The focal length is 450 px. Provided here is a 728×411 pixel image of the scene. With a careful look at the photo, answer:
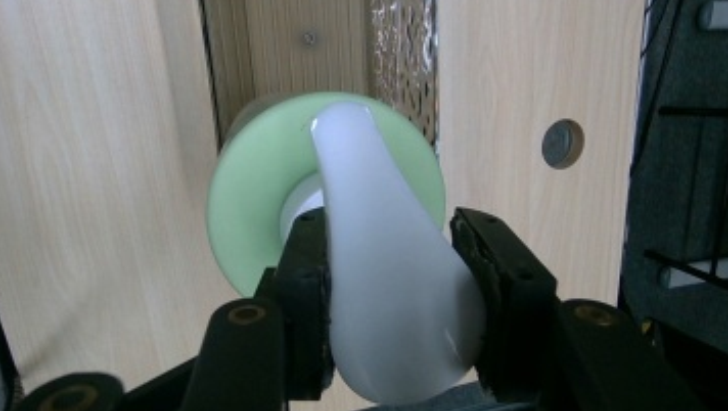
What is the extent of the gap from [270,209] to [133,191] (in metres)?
0.241

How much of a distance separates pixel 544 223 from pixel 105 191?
1.339 ft

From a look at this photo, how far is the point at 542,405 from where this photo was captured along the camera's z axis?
0.246 ft

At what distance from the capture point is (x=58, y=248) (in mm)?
344

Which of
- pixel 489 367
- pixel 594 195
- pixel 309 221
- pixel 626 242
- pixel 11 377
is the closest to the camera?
pixel 489 367

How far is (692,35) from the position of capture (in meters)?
1.208

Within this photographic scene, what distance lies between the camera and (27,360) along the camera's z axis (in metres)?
0.356

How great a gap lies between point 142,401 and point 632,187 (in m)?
1.441

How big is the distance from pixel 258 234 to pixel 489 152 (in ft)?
1.028

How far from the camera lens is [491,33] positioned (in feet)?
1.313

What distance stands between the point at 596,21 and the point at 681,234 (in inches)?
47.76

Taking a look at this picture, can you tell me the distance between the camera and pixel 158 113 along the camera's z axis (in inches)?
13.45

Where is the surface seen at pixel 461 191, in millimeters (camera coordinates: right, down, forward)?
(93, -13, 428)

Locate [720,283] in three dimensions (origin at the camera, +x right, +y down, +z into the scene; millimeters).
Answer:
(914, 200, 1140)

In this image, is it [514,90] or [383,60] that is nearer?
[383,60]

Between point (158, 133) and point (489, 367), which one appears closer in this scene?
point (489, 367)

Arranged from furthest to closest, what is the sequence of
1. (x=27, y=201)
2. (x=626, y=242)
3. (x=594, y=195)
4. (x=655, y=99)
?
1. (x=626, y=242)
2. (x=655, y=99)
3. (x=594, y=195)
4. (x=27, y=201)

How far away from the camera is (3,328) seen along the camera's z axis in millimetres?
349

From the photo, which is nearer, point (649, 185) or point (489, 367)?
point (489, 367)

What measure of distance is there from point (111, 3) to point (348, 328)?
340 mm

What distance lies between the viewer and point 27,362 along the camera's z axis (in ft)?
1.168

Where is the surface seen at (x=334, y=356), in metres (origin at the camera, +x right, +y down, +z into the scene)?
(-0.006, 0.028, 0.083)

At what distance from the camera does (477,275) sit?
0.091 m
